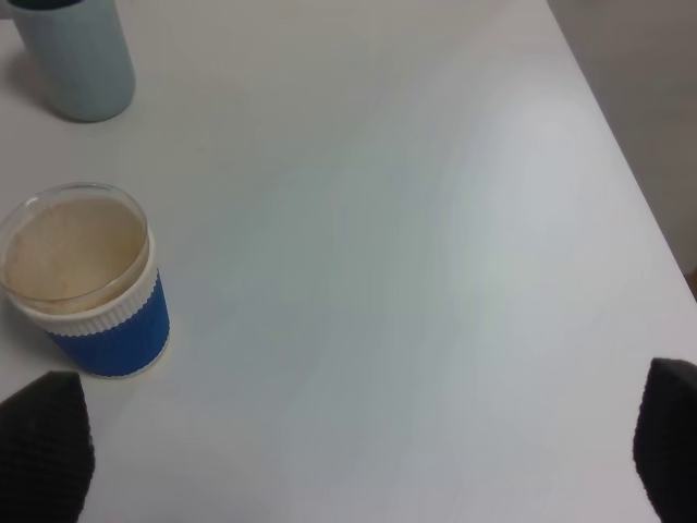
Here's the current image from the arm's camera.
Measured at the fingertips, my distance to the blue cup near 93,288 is 23.1 cm.
